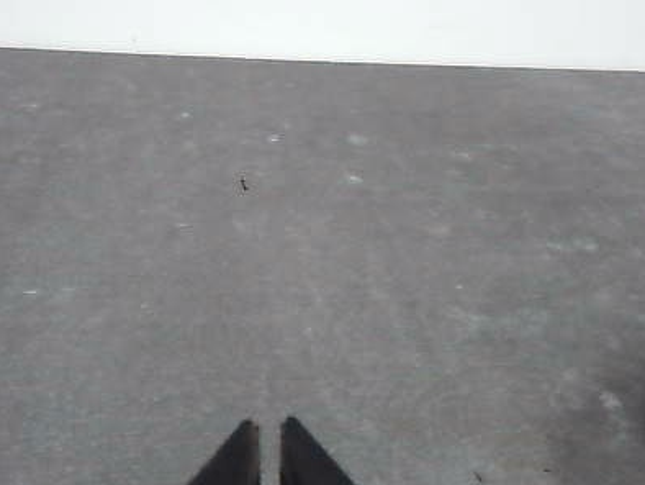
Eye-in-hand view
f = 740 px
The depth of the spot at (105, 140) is 52 cm.
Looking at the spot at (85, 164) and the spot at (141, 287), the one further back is the spot at (85, 164).
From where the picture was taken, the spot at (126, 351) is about 33 cm away.
